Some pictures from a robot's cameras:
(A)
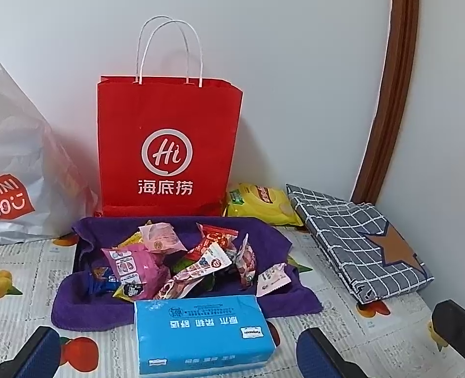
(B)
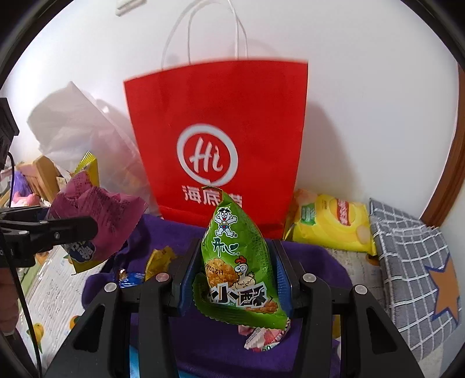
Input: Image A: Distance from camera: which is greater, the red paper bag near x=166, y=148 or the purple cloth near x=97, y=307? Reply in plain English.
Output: Between the red paper bag near x=166, y=148 and the purple cloth near x=97, y=307, the more distant from the lens is the red paper bag.
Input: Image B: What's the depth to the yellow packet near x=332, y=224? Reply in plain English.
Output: The distance from the camera to the yellow packet near x=332, y=224 comes out to 26.7 centimeters.
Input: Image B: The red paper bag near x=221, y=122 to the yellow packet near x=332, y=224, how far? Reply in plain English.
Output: The estimated distance from the yellow packet near x=332, y=224 to the red paper bag near x=221, y=122 is 23.2 centimeters.
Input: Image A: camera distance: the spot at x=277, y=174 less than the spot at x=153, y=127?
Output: no
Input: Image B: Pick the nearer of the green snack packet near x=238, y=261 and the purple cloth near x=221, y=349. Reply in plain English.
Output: When the green snack packet near x=238, y=261 and the purple cloth near x=221, y=349 are compared by distance to the camera, the closer is the green snack packet.
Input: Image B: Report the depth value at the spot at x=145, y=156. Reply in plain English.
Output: From where the picture was taken, the spot at x=145, y=156 is about 23.9 centimeters away.
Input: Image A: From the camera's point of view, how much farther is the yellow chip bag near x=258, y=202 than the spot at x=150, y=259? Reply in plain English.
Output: Relative to the camera, the yellow chip bag near x=258, y=202 is deeper than the spot at x=150, y=259 by 25.2 centimeters.
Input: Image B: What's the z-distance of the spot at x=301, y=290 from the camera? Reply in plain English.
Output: The distance from the camera to the spot at x=301, y=290 comes out to 7.1 centimeters.
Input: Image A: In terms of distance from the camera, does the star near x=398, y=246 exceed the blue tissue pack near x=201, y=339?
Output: yes
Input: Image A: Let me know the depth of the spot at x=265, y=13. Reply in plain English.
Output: Seen from the camera, the spot at x=265, y=13 lies at a depth of 55.5 centimeters.
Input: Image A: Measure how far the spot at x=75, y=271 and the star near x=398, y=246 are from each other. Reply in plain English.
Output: The distance of the spot at x=75, y=271 from the star near x=398, y=246 is about 66.2 centimeters.
